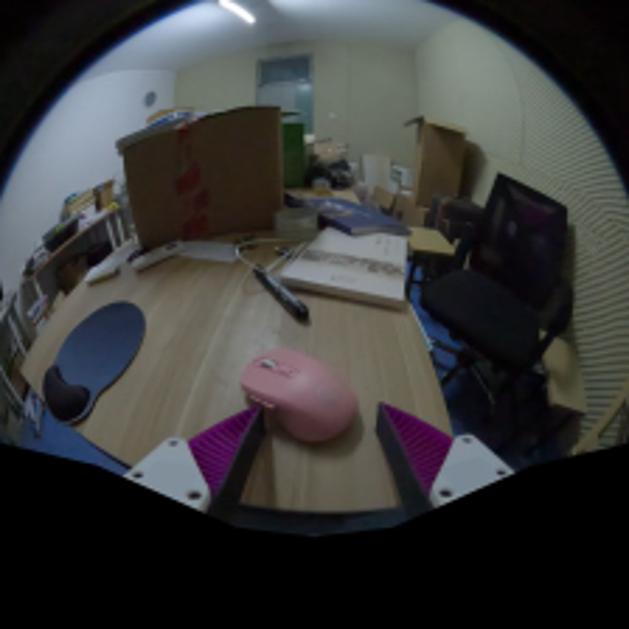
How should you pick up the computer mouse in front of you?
Close your jaws gently on its sides, avoiding pressing its buttons or scroll wheel.

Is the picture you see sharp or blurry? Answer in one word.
Blurry

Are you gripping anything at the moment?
No, your jaws are open and not gripping anything, though a computer mouse is between or just ahead of them.

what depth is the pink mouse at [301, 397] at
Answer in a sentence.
In this image, the depth of the pink mouse at [301, 397] is roughly 169 mm.

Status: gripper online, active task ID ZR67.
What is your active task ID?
It is ZR67.

